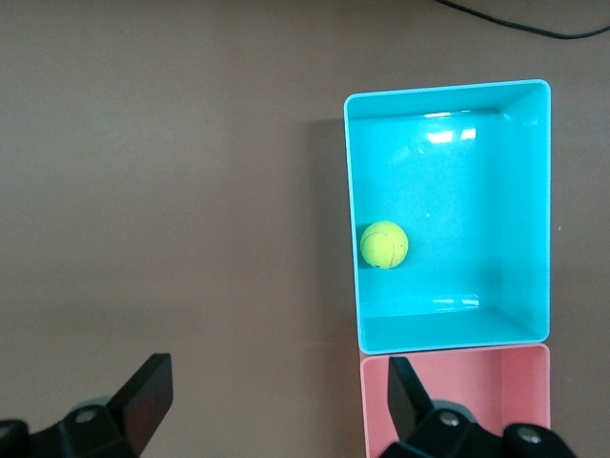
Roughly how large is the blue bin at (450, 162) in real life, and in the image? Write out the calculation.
Physical size: about 31.0 cm
Edges: (446, 87), (461, 346)
Size in the image = sqrt((461 - 446)^2 + (346 - 87)^2) = 259 px
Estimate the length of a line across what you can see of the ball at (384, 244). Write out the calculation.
Physical size: about 6.1 cm
Edges: (384, 221), (384, 268)
Size in the image = 268 - 221 = 47 px
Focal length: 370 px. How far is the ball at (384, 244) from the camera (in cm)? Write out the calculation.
Depth = focal length * physical size / size in the image = 370 * 6.1 / 47 = 48.0 cm
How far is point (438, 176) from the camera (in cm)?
52.3
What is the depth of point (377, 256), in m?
0.477
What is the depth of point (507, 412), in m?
0.530
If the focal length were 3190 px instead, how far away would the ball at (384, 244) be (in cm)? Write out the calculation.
Depth = focal length * physical size / size in the image = 3190 * 6.1 / 47 = 414.0 cm
